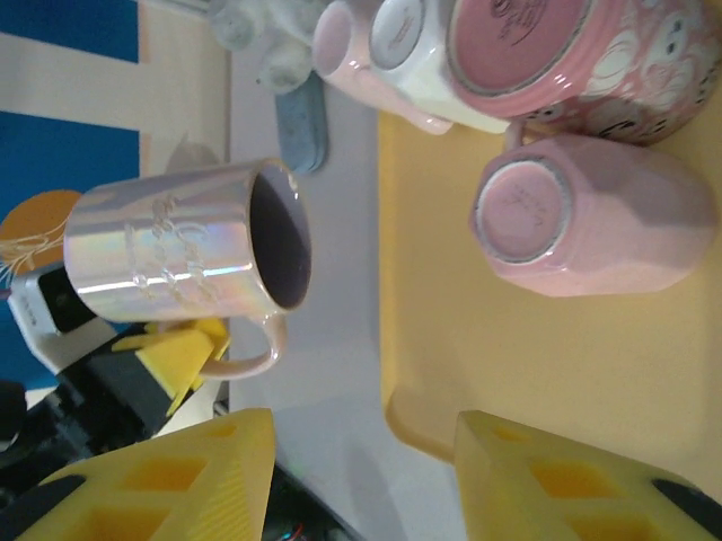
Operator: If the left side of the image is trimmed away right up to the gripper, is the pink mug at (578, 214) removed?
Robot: No
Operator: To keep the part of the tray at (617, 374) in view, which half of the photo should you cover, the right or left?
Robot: Left
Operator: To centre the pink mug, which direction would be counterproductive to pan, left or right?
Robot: Left
